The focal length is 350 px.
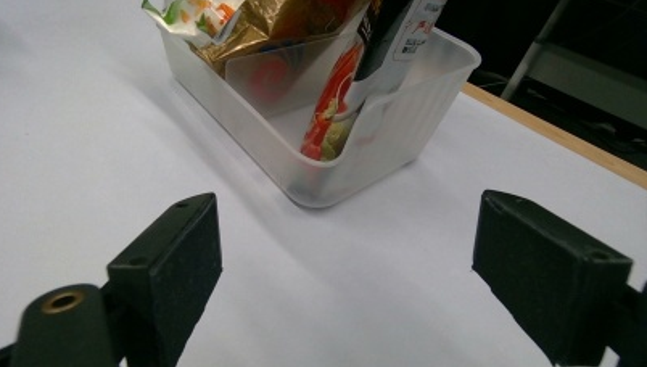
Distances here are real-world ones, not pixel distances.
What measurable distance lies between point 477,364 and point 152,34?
412 mm

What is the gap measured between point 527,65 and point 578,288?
1682 mm

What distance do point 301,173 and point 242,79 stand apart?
0.095 meters

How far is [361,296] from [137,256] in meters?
0.153

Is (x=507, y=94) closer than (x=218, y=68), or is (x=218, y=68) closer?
(x=218, y=68)

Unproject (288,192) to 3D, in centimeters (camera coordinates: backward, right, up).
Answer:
(-23.0, -2.3, -0.6)

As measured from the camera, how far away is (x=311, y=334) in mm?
179

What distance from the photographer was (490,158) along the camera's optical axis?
0.312 meters

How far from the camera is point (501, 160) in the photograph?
313mm

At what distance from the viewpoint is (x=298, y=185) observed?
0.216 metres

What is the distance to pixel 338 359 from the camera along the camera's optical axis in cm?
17.2

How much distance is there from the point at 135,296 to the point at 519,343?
0.672ft

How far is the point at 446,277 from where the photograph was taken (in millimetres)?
216

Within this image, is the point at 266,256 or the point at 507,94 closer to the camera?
the point at 266,256

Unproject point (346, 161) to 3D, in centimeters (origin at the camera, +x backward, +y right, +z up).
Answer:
(-19.9, 1.3, 1.2)

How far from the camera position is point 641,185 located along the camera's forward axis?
0.352 meters

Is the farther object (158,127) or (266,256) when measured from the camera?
(158,127)

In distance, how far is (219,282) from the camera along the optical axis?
0.190m

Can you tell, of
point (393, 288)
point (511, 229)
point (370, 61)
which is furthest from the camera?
point (393, 288)

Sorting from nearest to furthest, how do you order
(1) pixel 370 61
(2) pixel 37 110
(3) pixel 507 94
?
(1) pixel 370 61
(2) pixel 37 110
(3) pixel 507 94

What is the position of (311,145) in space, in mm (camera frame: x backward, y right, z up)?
(-215, -7, 23)

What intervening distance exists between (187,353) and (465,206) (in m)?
0.208

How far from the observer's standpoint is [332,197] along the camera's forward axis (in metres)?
0.226
